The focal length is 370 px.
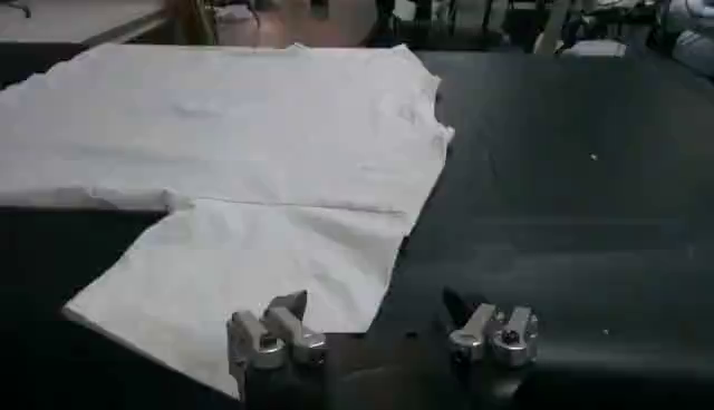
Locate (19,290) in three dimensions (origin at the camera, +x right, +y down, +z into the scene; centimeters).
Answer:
(-23.8, 5.4, 25.5)

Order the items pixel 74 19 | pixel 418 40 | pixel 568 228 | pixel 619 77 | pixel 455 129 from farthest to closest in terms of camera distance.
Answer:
pixel 418 40, pixel 74 19, pixel 619 77, pixel 455 129, pixel 568 228

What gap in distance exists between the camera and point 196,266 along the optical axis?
0.838 feet

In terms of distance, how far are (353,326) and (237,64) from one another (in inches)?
20.35

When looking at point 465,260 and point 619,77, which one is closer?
point 465,260

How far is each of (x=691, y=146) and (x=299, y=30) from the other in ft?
13.319

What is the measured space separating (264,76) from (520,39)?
3528 millimetres

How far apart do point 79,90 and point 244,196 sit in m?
0.384

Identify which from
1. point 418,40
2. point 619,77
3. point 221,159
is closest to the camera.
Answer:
point 221,159

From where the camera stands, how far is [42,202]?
325mm

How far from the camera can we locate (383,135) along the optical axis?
1.355ft

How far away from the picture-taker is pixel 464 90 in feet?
1.730

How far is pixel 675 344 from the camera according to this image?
220 millimetres

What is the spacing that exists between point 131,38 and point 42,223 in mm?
904

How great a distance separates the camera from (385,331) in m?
0.228

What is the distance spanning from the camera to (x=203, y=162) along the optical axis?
369 mm

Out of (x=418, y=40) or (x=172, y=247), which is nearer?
(x=172, y=247)

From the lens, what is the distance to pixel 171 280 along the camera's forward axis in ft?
0.807

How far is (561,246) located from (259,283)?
8.99 inches

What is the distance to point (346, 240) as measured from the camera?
275mm

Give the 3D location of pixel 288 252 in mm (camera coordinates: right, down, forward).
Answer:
(-53, 29, 267)

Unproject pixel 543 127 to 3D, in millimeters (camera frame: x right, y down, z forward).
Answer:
(220, -102, 442)

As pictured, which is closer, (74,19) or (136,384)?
(136,384)
